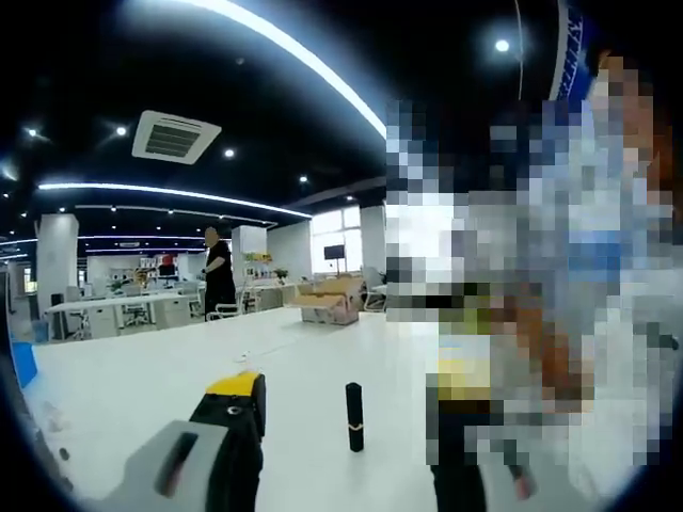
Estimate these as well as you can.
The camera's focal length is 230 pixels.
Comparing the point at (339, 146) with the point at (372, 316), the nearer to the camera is the point at (372, 316).
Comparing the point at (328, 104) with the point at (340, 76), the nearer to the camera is the point at (340, 76).
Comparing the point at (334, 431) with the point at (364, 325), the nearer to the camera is the point at (334, 431).
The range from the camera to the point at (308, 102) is 7 feet.
